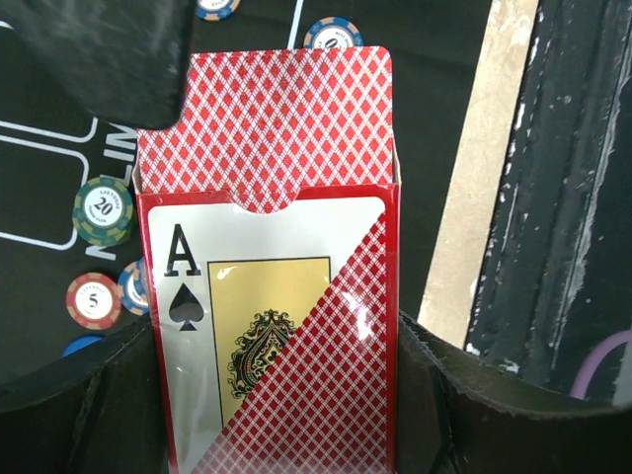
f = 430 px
Estimate the distance from the camera to the spot at pixel 341,333.
108mm.
The spot at pixel 204,60 closer than 41mm to the lens? Answer yes or no.
No.
The spot at pixel 235,241 — depth?
104mm.
